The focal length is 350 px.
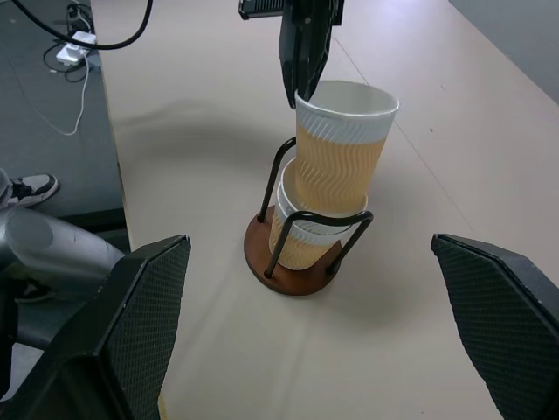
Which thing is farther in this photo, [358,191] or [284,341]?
[284,341]

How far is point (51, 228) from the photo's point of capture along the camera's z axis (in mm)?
470

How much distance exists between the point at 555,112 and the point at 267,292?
0.701 meters

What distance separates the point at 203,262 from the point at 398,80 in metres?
0.484

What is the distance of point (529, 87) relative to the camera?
70.3 centimetres

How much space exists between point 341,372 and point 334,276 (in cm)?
9.1

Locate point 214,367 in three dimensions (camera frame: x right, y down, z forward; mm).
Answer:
(-52, 134, 292)

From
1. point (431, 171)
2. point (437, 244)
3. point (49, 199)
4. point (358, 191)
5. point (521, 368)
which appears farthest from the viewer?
point (49, 199)

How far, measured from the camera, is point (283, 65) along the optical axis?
241 mm

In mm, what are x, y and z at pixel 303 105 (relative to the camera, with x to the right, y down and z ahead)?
(18, -68, 222)

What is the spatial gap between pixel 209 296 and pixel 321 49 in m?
0.232

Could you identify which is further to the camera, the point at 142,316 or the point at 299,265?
the point at 299,265

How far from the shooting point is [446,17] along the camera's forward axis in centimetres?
80.6

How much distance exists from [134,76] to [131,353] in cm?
48.6

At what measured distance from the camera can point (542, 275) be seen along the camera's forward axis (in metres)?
0.072

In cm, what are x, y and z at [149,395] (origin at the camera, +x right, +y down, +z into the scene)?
(-2.6, 3.8, 7.0)

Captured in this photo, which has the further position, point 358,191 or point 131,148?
point 131,148

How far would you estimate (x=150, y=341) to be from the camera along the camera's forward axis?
0.072 metres

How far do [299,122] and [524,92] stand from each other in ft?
2.262

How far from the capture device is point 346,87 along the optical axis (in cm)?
25.2

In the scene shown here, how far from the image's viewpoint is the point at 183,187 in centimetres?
38.5

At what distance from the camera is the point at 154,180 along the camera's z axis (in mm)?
382

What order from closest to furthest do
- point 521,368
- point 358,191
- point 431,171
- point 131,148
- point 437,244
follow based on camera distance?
1. point 521,368
2. point 437,244
3. point 358,191
4. point 131,148
5. point 431,171
